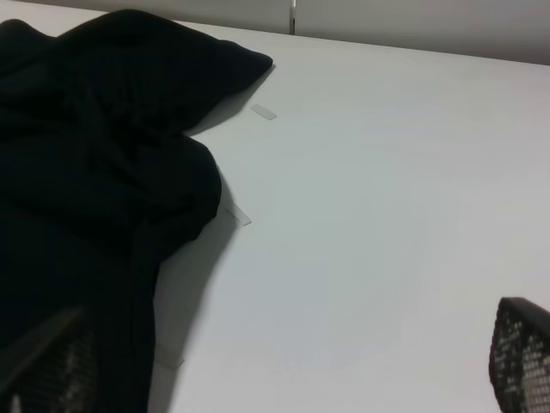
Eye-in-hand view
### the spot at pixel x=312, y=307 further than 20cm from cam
Yep.

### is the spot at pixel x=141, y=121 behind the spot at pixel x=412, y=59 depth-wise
Nope.

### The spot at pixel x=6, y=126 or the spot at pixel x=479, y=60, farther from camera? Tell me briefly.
The spot at pixel x=479, y=60, I'd say.

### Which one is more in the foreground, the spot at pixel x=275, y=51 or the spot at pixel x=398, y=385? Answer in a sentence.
I'd say the spot at pixel x=398, y=385.

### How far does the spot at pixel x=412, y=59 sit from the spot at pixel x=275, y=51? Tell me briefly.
Around 17cm, point to point.

